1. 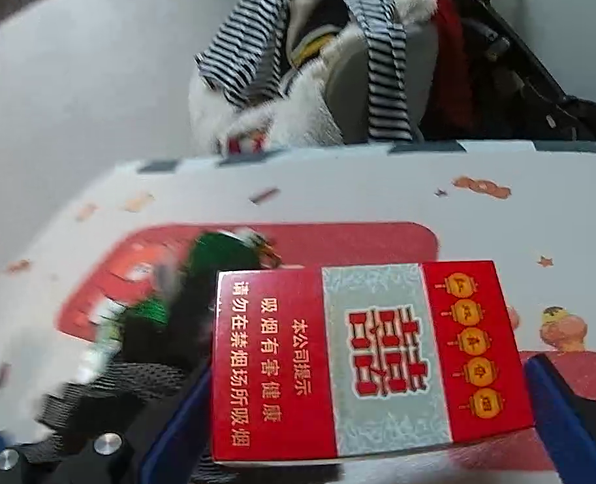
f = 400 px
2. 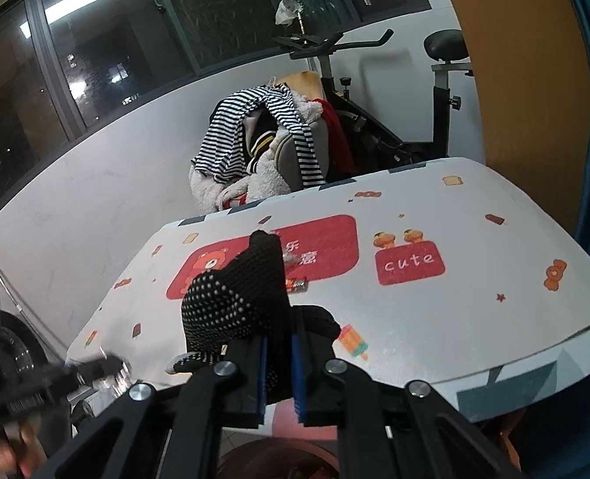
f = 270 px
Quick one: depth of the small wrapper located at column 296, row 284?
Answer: 385 mm
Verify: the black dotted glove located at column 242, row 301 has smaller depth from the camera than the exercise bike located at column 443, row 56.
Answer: yes
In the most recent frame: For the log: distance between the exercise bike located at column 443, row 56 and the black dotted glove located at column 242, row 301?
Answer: 973 mm
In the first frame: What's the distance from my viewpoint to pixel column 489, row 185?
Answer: 355 mm
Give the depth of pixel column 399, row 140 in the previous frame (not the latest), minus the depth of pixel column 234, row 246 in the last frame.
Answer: 156 mm
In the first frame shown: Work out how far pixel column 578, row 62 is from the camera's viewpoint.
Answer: 867 mm
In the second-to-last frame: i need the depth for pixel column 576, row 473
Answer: 62 mm
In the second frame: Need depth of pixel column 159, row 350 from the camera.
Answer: 359 mm
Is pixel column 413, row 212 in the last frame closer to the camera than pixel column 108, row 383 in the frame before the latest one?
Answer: no
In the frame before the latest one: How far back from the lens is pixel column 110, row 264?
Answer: 436 mm
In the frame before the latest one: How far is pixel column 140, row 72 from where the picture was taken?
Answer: 1019 mm
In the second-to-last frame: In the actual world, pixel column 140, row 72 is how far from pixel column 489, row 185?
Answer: 1023 mm
